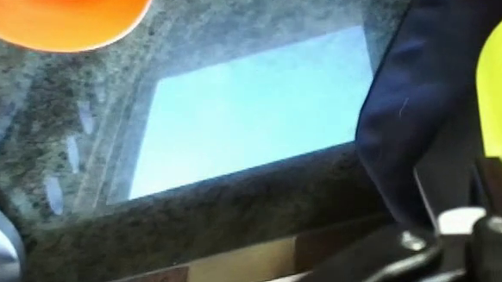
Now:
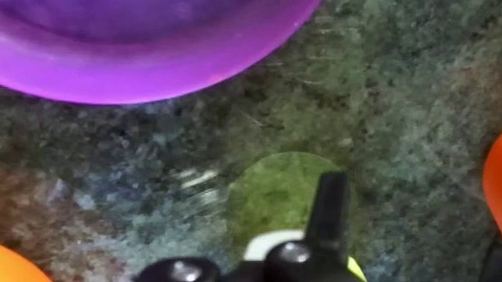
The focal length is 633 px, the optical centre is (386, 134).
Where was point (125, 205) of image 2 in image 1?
out of view
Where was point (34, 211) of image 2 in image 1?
out of view
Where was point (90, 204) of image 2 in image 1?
out of view
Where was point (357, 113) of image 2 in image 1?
out of view
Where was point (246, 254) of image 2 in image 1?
out of view
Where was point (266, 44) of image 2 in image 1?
out of view
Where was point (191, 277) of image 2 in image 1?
on the gripper
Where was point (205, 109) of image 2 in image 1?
out of view
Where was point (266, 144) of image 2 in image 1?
out of view
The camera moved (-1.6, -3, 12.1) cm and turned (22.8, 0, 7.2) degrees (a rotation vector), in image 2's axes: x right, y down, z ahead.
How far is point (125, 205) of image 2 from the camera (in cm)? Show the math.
Match in image 1: out of view, so can't triangulate
Estimated depth ≈ 26.2 cm
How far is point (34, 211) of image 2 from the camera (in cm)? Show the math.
Match in image 1: out of view, so can't triangulate
Estimated depth ≈ 25.6 cm
